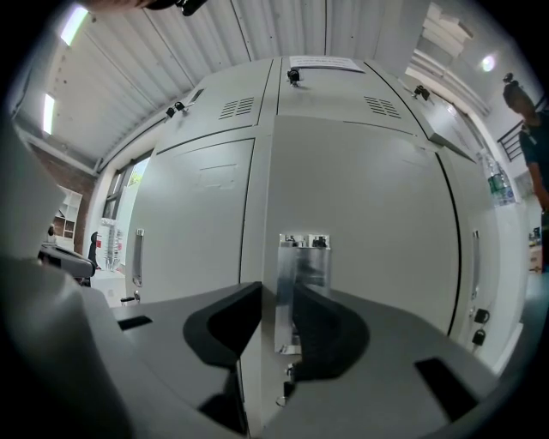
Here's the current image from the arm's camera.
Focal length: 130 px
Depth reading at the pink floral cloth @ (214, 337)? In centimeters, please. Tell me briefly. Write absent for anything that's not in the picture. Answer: absent
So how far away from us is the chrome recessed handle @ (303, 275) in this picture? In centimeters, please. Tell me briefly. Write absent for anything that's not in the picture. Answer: I'd estimate 11.5 cm.
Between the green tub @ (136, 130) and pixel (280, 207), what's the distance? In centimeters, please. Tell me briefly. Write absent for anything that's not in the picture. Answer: absent
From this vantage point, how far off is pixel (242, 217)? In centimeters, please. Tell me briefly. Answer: Approximately 14.9 cm.
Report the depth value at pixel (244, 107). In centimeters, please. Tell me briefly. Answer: The camera is 20.2 cm from pixel (244, 107).
